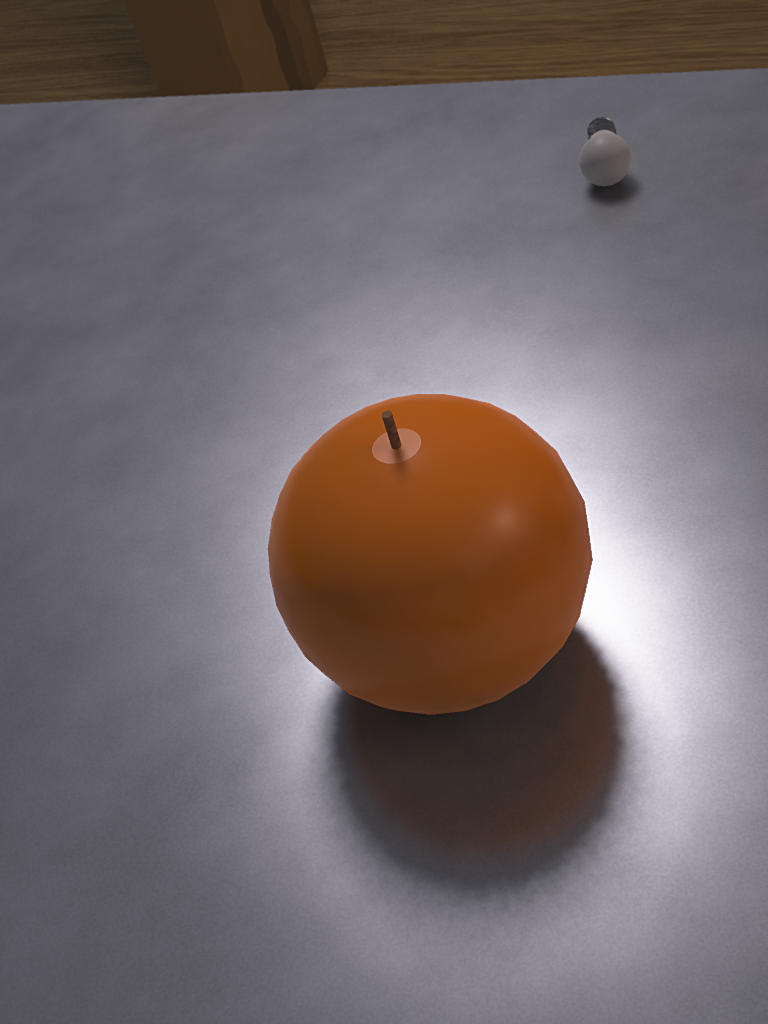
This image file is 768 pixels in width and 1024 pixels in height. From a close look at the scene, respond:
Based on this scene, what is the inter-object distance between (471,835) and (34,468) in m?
0.233

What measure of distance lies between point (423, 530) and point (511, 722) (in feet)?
0.238

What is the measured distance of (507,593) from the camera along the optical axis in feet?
0.854

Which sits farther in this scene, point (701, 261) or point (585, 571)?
point (701, 261)

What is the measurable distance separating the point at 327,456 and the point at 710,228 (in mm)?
228

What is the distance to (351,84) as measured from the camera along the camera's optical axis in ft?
7.670

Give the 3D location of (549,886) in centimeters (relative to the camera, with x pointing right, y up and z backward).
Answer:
(3.9, -8.9, -26.8)

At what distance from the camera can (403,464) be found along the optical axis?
0.266m

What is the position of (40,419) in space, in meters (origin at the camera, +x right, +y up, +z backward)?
(-0.136, 0.037, -0.449)

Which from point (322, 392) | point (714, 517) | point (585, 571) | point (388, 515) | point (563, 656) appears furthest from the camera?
point (322, 392)

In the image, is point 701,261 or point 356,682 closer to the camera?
point 356,682

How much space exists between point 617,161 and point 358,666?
275 millimetres

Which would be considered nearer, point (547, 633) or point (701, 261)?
point (547, 633)

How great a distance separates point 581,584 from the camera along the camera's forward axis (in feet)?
0.916

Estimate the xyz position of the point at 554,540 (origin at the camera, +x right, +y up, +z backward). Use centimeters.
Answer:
(4.0, -0.7, -26.7)

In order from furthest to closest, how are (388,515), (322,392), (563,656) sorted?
(322,392) → (563,656) → (388,515)

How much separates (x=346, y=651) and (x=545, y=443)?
0.073m

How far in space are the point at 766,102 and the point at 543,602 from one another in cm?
32.0

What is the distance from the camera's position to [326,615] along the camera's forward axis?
26.8 centimetres

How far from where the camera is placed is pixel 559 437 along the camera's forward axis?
1.223 feet

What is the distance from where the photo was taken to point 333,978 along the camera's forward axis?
0.870 feet

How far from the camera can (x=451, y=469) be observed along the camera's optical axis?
0.865ft

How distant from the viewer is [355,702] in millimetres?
318
